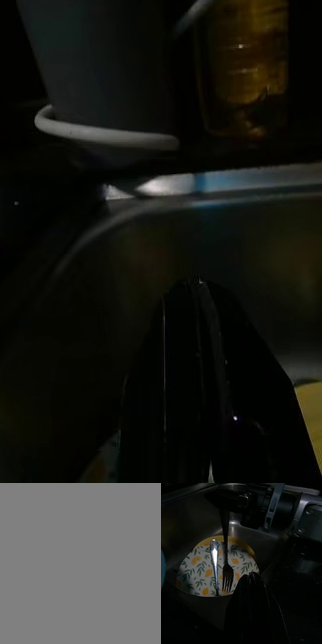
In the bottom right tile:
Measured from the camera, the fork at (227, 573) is 31 cm away.
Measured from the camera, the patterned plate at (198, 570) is 31 cm away.
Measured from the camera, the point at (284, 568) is 22 cm away.
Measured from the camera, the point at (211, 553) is 32 cm away.
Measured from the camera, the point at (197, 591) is 30 cm away.
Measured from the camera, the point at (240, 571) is 32 cm away.
